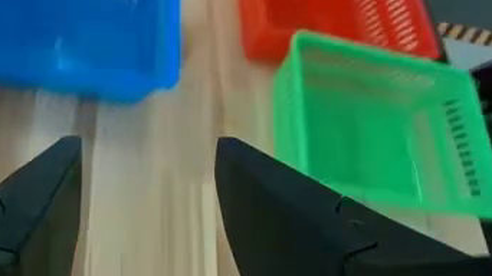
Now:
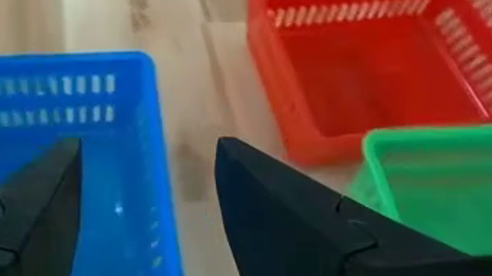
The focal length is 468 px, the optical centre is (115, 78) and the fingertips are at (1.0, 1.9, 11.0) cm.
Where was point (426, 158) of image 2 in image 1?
[327, 63]
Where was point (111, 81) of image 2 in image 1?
out of view
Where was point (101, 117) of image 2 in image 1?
out of view
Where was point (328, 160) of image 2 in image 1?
[268, 54]
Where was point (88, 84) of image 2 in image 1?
out of view
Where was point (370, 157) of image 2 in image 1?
[294, 49]
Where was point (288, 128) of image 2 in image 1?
[248, 35]
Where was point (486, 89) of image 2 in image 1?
[376, 44]
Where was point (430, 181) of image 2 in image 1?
[327, 84]
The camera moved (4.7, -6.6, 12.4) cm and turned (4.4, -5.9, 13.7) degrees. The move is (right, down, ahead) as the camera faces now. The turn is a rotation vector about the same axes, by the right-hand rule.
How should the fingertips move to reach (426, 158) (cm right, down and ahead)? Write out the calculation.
Match in image 1: (327, 63)
Lens distortion: small
Without the rotation = (327, 63) rotated by (-4.4, 5.9, -13.7) degrees = (381, 41)
Parallax in y = 41 - 158 = -117 px
Pixels from centre = 41 - 78 = -37 px
Depth = (focal length × move down - pixels from centre × move ahead) / parallax = (468 × (-6.6) - (-37) × 12.4) / (-117) = (-3088.8 - (-458.8)) / (-117) = -2630 / (-117) = 22.5 cm
Right of the camera ≈ 15.2 cm
Down from the camera ≈ 3.9 cm
Offset = (right, down, depth) - fingertips = (15.2, 3.9, 22.5) - (1.0, 1.9, 11.0) = (14.2, 2.0, 11.5) cm
Between the fingers? no
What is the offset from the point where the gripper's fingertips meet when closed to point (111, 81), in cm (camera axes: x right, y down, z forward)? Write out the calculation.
Match in image 1: out of view, so can't triangulate
Depth by eye ≈ 23.5 cm
Right of the camera = (x - centre x) × depth / focal length = (111 - 115) × 23.5 / 468 = -0.2 cm
Down from the camera = (y - centre y) × depth / focal length = (81 - 78) × 23.5 / 468 = 0.2 cm
Offset = (right, down, depth) - fingertips = (-0.2, 0.2, 23.5) - (1.0, 1.9, 11.0) = (-1.2, -1.7, 12.5) cm
Between the fingers? no
